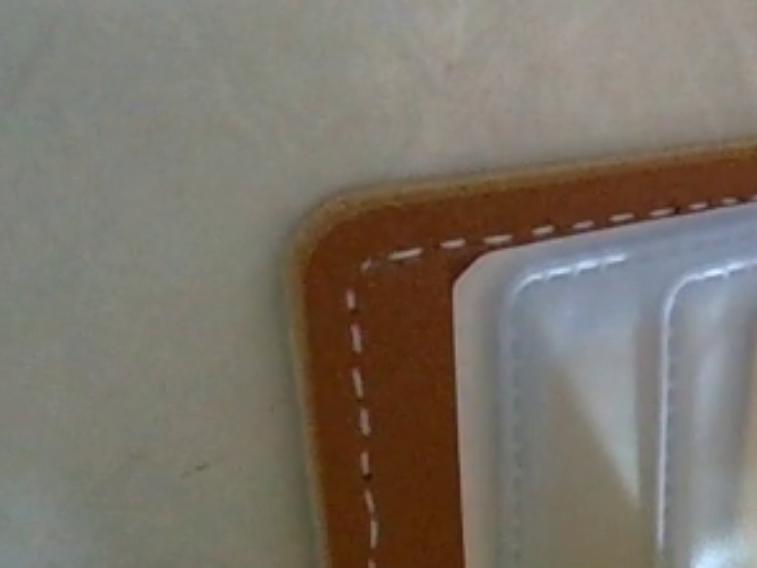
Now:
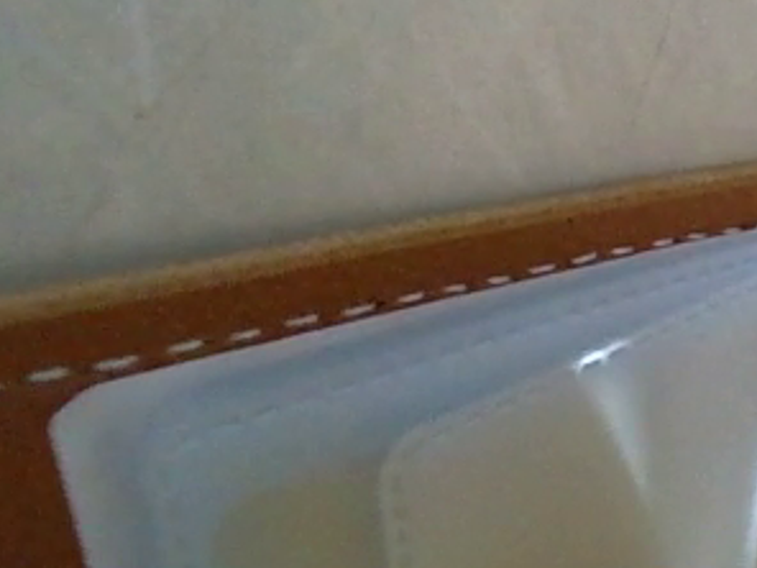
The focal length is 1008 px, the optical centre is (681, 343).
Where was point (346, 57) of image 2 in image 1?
[605, 24]
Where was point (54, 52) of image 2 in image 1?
[399, 10]
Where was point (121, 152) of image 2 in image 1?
[433, 97]
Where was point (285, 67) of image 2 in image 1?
[560, 31]
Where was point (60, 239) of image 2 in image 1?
[378, 170]
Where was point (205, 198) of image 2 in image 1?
[487, 141]
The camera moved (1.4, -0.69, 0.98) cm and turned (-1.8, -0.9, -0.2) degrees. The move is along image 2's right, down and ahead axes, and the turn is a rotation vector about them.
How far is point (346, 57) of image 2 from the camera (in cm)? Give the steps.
Same point in image 1: (605, 24)
Lens distortion: small
Without the rotation = (605, 24) rotated by (1.8, 0.9, 0.2) degrees = (621, -11)
Parallax in x = 621 − 346 = 275 px
Pixels from centre = 621 − 681 = -60 px
Depth = (focal length × move right − pixels from centre × move ahead) / parallax = (1008 × 1.4 − (-60) × 0.98) / 275 = (1411.2 − (-58.8)) / 275 = 1470 / 275 = 5.3 cm
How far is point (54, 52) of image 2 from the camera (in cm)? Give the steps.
Same point in image 1: (399, 10)
Lens distortion: too large to triangulate
Depth by eye ≈ 4.6 cm
